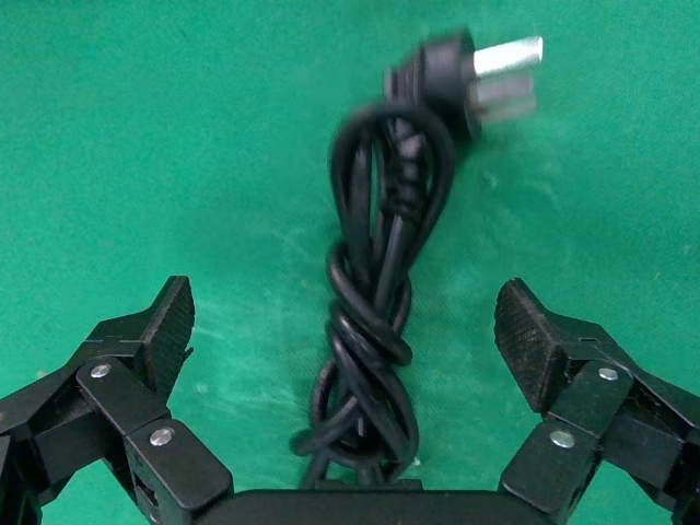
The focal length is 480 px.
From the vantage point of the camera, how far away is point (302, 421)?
18.7cm

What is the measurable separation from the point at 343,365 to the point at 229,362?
52mm

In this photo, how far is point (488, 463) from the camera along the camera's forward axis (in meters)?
0.193

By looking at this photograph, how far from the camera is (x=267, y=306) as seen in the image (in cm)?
17.9

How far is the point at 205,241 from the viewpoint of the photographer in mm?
174

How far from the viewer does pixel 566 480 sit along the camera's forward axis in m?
0.078

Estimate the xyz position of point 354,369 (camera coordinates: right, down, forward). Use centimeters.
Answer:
(0.1, 3.6, 15.9)

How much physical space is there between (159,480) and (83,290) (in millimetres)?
128

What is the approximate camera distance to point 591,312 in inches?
7.27

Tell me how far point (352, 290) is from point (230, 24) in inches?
4.03

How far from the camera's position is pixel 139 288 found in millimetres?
176

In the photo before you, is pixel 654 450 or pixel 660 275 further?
pixel 660 275

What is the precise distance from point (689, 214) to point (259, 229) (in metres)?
0.155

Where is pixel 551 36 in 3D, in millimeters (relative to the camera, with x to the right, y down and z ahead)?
(70, -79, 172)

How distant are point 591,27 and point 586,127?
34mm

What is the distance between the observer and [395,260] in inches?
6.15

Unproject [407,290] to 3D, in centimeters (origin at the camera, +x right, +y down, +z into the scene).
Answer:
(2.0, 1.0, 17.0)

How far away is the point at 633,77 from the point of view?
17.4 centimetres

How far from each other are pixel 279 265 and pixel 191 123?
6.1cm

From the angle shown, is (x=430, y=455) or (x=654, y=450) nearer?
(x=654, y=450)
